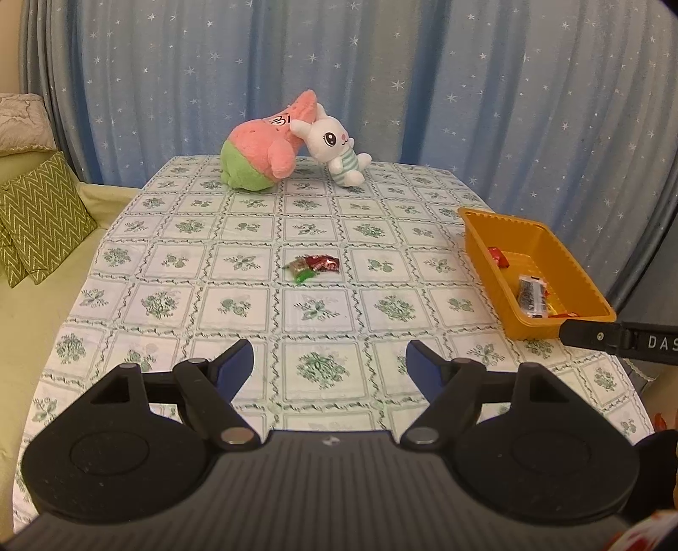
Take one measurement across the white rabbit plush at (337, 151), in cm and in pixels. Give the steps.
True size ≈ 15.8 cm
Edge pixels: (311, 123), (364, 181)
Size in the image = sqrt((364 - 311)^2 + (181 - 123)^2) = 79 px
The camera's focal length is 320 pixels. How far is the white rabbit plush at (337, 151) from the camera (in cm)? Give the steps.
Depth = focal length * true size / size in the image = 320 * 15.8 / 79 = 64.0 cm
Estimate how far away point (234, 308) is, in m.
0.369
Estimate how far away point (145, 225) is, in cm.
47.4
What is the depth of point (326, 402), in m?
0.287
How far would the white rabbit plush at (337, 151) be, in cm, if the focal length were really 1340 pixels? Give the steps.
Depth = focal length * true size / size in the image = 1340 * 15.8 / 79 = 268.0 cm
